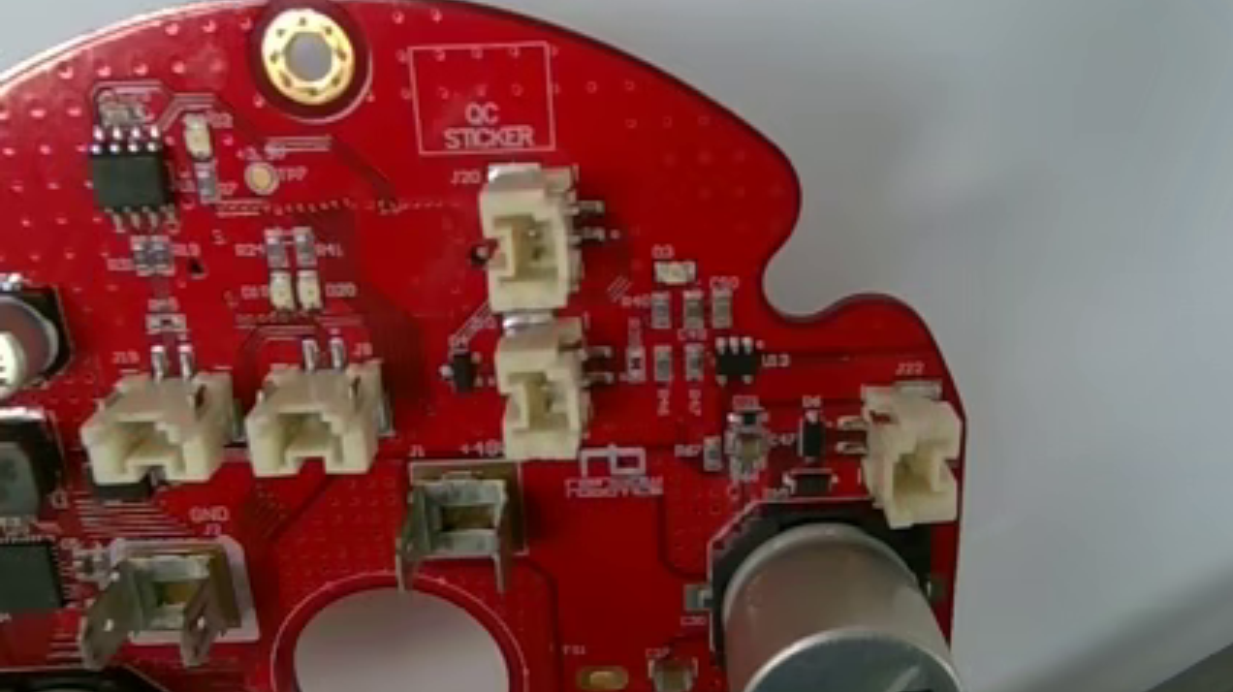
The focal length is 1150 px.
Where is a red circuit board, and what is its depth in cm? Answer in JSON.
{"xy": [617, 559], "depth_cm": 9.8}
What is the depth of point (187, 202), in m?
0.084
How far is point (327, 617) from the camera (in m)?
0.099
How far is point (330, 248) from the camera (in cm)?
8.6
